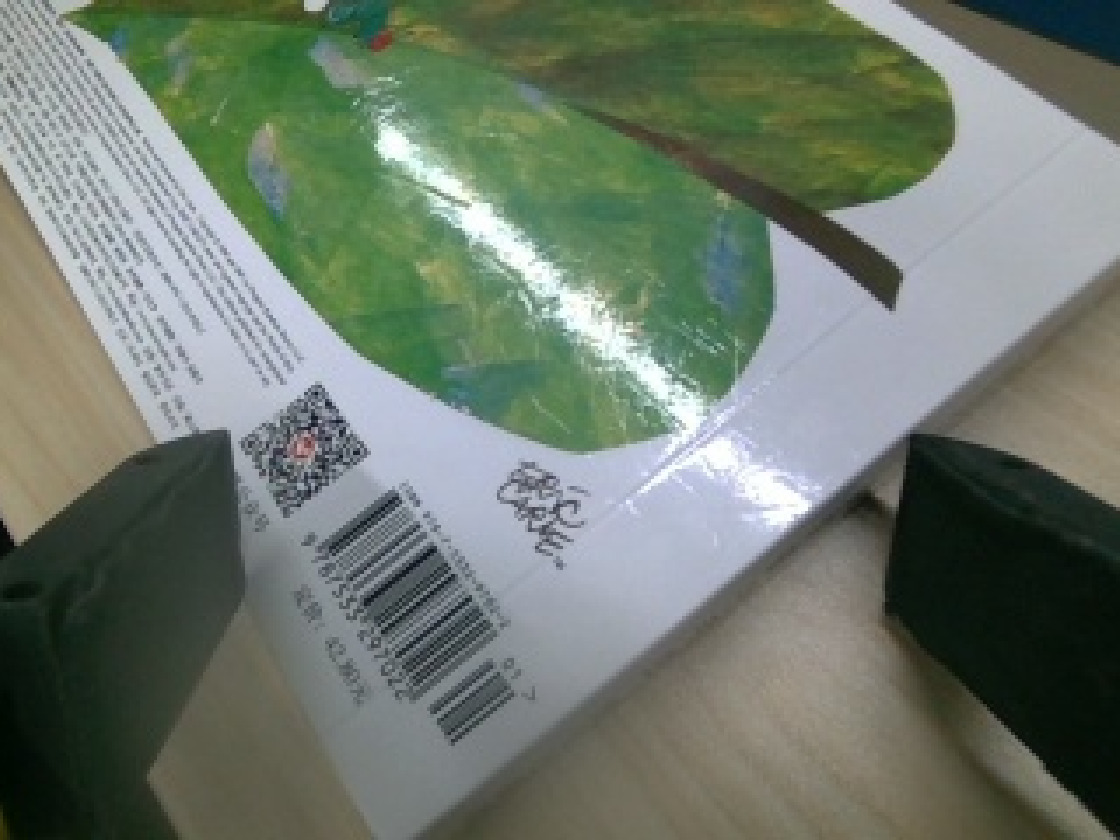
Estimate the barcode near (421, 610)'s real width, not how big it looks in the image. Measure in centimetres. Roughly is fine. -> 1 centimetre
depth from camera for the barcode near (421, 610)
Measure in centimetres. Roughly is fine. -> 9 centimetres
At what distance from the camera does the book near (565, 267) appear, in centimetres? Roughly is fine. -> 10 centimetres
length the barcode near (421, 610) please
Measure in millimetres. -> 22 millimetres
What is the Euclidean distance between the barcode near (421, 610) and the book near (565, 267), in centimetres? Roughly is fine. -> 5 centimetres
